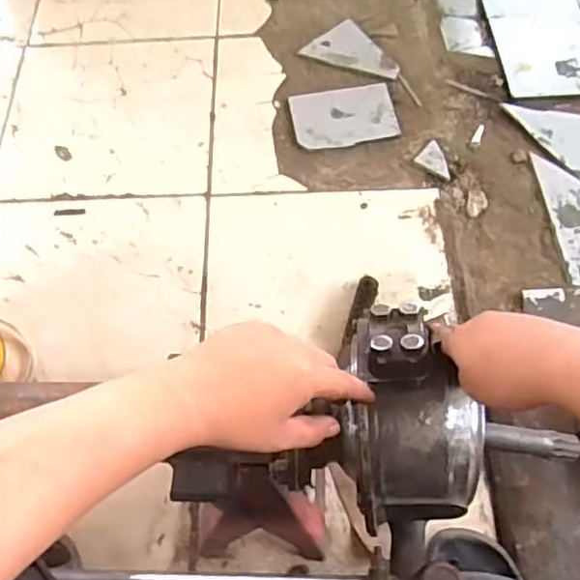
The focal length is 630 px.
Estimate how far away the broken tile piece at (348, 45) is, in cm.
124.1
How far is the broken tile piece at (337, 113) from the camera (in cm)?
116.8
